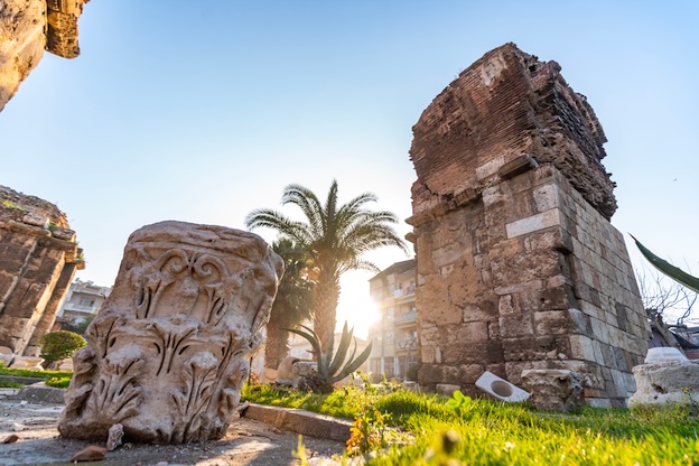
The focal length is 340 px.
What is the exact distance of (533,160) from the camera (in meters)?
4.54

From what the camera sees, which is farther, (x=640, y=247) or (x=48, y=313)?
(x=48, y=313)

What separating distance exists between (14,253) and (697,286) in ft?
46.2

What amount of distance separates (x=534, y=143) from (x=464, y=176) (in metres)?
1.12

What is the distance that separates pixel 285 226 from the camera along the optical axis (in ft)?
38.4

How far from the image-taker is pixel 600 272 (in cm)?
471

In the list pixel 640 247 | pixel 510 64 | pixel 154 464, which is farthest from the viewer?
pixel 510 64

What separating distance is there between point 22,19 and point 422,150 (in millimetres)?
5658

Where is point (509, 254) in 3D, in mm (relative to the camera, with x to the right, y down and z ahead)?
(2101, 288, 4426)

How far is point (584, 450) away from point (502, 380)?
2.92 m

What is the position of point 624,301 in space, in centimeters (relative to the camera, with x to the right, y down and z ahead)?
(415, 104, 507)

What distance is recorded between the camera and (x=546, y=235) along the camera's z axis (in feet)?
13.6

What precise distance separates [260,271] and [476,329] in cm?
319

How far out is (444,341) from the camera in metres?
4.82

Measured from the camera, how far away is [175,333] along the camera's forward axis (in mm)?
2252

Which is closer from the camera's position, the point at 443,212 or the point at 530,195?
the point at 530,195

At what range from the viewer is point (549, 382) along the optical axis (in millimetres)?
3133

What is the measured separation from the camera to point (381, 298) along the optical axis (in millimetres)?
28234

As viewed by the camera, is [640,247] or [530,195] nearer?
[640,247]

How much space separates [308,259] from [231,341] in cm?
1106

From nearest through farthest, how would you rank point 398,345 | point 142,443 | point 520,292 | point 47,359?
point 142,443 < point 520,292 < point 47,359 < point 398,345

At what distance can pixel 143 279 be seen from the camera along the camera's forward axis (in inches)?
94.7

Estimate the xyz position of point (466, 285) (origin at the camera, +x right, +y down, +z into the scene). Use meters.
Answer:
(1.68, 0.75, 4.84)
